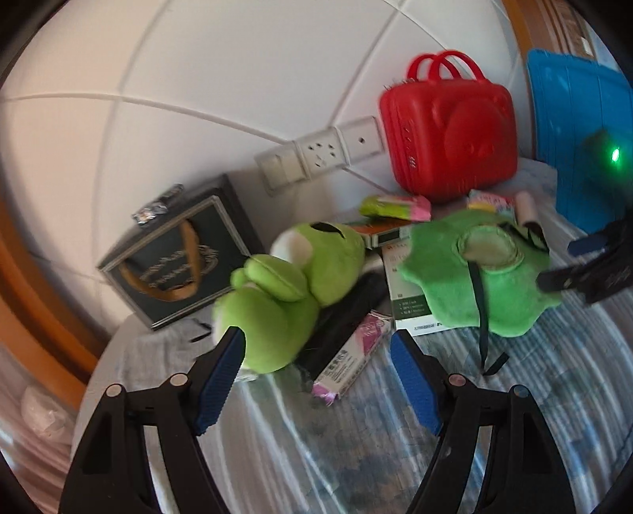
farther from viewpoint the spot at pixel (251, 343) vs the white-and-green box at (407, 301): The white-and-green box at (407, 301)
est. distance the pink-and-white tube box at (351, 356) to the green frog plush at (277, 301): 9.8 cm
range to the pink-and-white tube box at (351, 356): 24.3 cm
the dark framed box at (178, 257) observed depth: 33.6 cm
